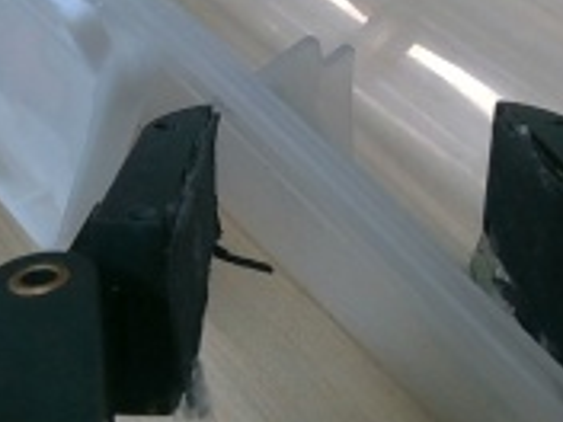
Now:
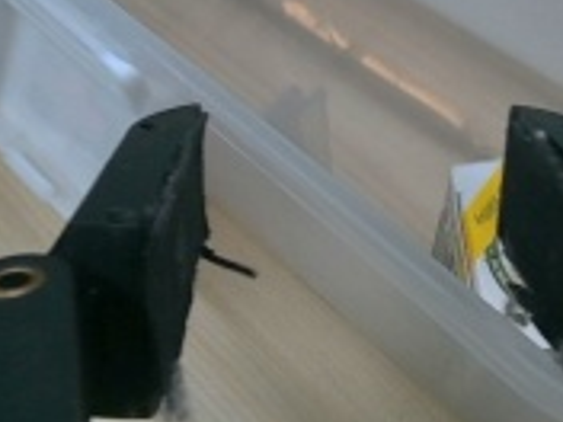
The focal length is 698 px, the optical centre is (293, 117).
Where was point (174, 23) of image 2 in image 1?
out of view
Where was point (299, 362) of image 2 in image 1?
[305, 389]
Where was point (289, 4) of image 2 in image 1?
out of view
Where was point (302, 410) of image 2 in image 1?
out of view
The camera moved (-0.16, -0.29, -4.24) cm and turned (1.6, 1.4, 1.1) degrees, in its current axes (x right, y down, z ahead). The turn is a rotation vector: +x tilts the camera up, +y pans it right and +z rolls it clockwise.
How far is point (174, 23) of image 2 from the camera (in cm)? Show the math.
Same point in image 1: out of view, so can't triangulate
Estimated depth ≈ 28.3 cm
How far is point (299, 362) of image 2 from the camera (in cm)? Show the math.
Same point in image 1: (305, 389)
Lens distortion: small
Without the rotation = (305, 389) rotated by (-1.6, -1.4, -1.1) degrees = (293, 412)
Disparity in y = 412 − 362 = 50 px
Pixels from centre = 412 − 117 = 295 px
Depth = (focal length × move down − pixels from centre × move ahead) / disparity = (698 × (-0.29) − 295 × (-4.24)) / 50 = (-202.42 − (-1250.8)) / 50 = 1048.38 / 50 = 21.0 cm
